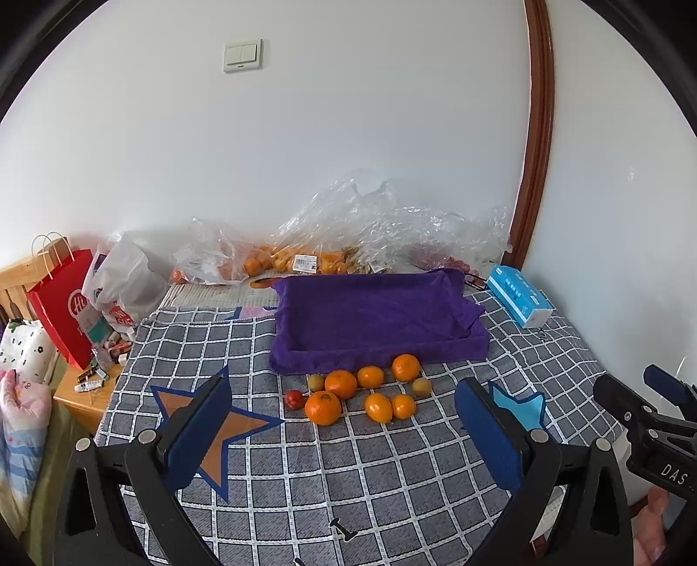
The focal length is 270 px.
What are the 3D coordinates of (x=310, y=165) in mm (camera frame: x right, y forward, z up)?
(-78, 556, 317)

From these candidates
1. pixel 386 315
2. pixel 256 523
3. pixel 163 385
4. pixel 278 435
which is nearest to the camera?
pixel 256 523

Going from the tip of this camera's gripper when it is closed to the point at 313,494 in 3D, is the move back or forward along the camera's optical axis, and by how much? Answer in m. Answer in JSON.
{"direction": "forward", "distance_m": 0.096}

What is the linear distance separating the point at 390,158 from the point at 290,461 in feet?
2.08

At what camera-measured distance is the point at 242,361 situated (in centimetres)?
37.5

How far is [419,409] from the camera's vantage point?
1.082 feet

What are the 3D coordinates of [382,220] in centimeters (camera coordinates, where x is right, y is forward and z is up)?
(8.4, 56.6, 18.2)

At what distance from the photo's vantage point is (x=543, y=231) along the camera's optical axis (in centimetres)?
61.3

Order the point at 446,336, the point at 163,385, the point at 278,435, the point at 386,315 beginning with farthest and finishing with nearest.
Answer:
the point at 386,315 → the point at 446,336 → the point at 163,385 → the point at 278,435

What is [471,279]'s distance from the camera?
59.4cm

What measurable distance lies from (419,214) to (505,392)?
1.200 feet

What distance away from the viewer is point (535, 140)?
0.51m

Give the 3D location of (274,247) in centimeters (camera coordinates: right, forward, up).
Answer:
(-16.0, 58.8, 12.5)

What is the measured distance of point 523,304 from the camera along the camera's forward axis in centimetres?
45.8

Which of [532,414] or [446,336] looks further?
[446,336]

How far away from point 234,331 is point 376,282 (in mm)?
289

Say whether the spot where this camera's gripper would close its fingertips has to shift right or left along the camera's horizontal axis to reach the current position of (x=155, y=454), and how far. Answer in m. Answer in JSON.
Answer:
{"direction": "left", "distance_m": 0.056}

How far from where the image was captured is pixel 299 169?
0.56 m

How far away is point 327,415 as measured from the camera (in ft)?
0.96

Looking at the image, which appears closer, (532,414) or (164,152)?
(532,414)

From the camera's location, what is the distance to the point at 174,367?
347 millimetres

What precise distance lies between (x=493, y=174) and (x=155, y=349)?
895 millimetres

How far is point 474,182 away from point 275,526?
0.82m

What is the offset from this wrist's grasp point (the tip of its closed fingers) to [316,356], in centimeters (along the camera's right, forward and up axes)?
(-3.8, 22.6, -3.8)

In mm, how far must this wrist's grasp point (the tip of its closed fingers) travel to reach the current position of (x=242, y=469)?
217

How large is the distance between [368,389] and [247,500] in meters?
0.22

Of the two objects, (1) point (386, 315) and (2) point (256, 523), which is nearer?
(2) point (256, 523)
